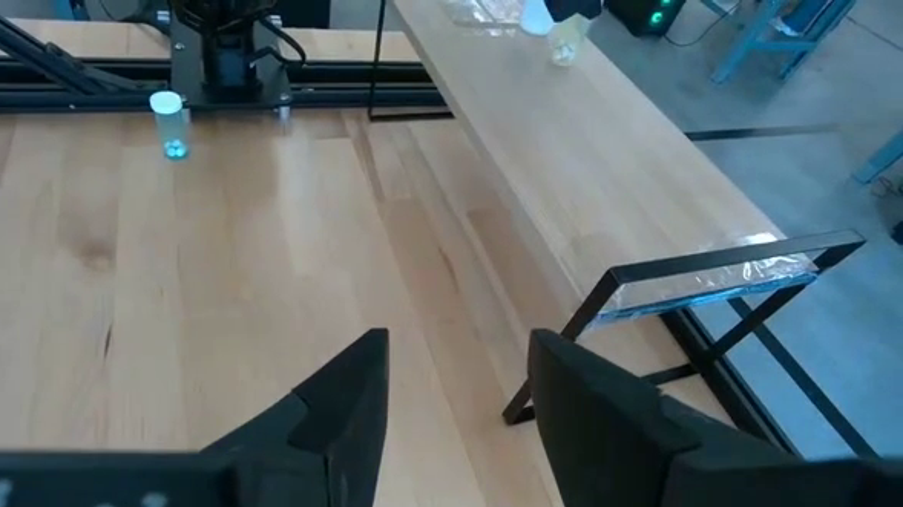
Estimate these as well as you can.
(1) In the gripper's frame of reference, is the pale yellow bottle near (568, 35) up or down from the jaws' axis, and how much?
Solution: 9.8 centimetres up
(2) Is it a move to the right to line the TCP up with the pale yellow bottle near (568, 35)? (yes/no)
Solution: Yes
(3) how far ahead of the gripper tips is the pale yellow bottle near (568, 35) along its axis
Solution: 39.4 centimetres
